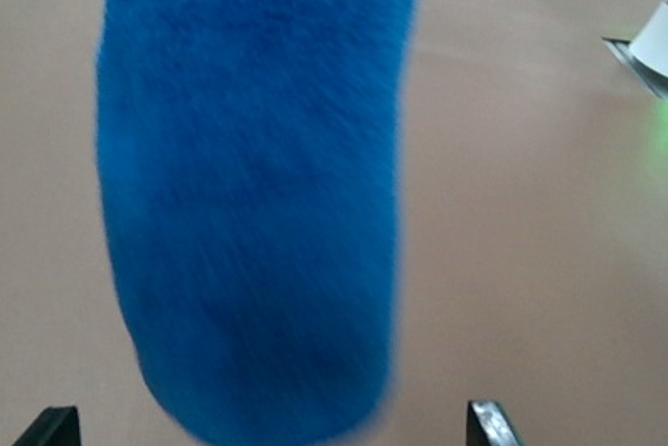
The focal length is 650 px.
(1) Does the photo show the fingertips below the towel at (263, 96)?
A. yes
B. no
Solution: A
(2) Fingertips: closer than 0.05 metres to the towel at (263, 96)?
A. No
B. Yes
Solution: A
